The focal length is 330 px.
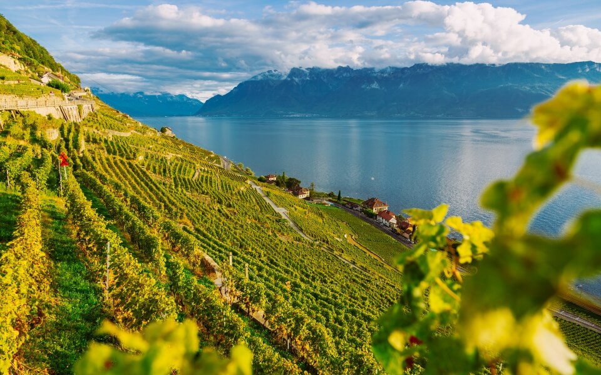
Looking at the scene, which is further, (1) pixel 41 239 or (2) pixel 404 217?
(2) pixel 404 217

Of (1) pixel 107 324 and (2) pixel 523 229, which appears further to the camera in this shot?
(1) pixel 107 324

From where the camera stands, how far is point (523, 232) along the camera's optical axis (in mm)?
785

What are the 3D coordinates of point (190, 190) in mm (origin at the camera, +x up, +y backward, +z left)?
(-383, -44594, 15028)

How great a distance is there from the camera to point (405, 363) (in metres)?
1.74

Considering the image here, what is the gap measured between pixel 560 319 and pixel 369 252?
24691 mm

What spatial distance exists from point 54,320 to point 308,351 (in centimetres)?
944

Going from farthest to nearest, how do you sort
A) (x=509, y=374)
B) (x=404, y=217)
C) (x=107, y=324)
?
(x=404, y=217)
(x=107, y=324)
(x=509, y=374)

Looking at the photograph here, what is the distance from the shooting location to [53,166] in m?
26.0

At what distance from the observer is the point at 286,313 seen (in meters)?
15.2

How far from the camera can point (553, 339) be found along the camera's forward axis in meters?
0.88

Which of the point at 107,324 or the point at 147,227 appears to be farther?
the point at 147,227

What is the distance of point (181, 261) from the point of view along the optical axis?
1920 cm

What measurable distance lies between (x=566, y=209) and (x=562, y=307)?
37.9 m

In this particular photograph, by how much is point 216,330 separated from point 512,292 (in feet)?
44.1

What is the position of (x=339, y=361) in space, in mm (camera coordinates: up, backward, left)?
(-6518, -12258, -1439)

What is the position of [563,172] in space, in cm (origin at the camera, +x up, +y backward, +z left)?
(3, -73, -59)

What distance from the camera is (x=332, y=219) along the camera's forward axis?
6631 cm

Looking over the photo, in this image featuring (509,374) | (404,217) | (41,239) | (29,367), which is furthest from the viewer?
(404,217)

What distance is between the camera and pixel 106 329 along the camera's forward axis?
5.70 feet

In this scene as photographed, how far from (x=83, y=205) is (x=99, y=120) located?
4630 cm

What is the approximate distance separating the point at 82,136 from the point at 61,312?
33537mm

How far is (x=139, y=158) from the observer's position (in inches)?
1855
